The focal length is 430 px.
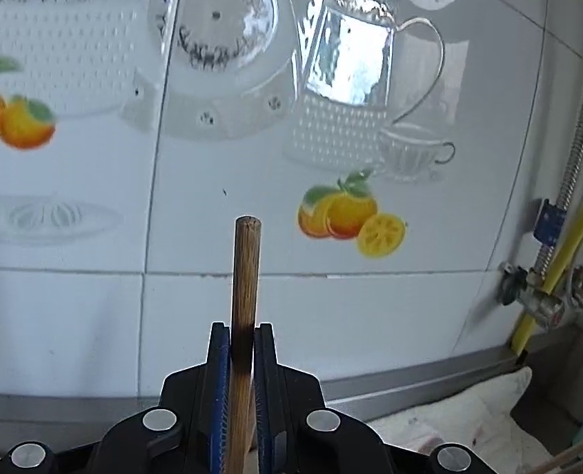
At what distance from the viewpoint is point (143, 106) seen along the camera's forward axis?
0.727 feet

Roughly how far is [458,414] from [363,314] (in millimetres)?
208

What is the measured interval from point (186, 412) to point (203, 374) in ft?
0.039

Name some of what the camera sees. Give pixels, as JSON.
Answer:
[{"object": "brown chopstick", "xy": [243, 280]}]

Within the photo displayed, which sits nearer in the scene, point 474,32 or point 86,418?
point 86,418

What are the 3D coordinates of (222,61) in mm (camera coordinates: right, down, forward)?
(-38, -102, 229)

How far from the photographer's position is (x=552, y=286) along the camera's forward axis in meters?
0.455

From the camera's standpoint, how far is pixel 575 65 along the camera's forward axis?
362 mm

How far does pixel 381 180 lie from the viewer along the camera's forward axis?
12.15 inches

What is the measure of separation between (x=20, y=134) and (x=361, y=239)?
246 millimetres

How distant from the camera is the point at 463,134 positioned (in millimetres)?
326

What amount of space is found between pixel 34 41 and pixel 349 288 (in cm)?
28.1

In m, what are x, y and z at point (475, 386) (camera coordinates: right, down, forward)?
(0.216, 0.170, 0.438)

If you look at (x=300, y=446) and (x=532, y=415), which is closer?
(x=300, y=446)

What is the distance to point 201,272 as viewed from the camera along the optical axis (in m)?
0.278

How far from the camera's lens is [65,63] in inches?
7.60

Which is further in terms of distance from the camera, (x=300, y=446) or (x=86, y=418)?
(x=86, y=418)

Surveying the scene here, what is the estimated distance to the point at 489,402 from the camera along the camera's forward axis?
0.465 meters
